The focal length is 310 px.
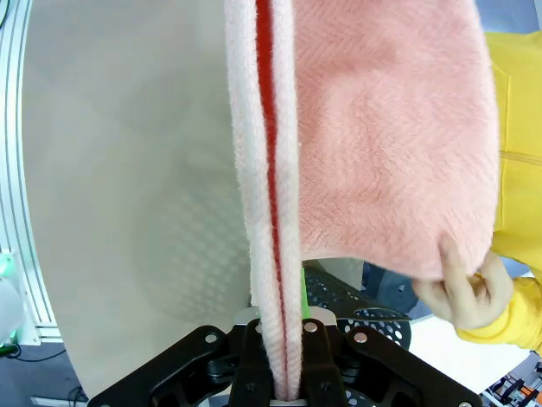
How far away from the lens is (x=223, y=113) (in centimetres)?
46.4

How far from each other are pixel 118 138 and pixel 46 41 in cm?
21.6

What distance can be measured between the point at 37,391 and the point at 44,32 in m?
2.045

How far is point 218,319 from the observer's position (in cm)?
53.2

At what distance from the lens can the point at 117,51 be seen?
39.6 cm

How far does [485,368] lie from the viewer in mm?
920

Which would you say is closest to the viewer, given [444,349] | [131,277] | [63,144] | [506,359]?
[63,144]

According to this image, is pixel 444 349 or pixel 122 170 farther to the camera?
pixel 444 349

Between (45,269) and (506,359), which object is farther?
(506,359)

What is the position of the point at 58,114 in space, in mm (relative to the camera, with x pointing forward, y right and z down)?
(389, -325, -137)

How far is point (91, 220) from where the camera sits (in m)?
0.436

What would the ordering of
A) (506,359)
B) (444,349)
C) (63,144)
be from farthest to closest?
(506,359), (444,349), (63,144)

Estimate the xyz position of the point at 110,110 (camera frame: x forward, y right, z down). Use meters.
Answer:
(0.413, -0.241, -0.140)

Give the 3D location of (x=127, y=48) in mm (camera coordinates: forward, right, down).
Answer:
(399, -217, -236)

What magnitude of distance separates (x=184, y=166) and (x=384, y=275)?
1.031 meters

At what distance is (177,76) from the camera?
1.417 ft

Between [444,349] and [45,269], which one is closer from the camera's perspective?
[45,269]

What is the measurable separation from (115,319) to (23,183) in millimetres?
343

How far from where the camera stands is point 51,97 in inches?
14.91

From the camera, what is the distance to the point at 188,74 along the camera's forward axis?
436mm

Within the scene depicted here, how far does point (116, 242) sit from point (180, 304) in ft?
0.501

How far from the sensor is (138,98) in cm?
42.3

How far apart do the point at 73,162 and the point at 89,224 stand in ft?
0.332
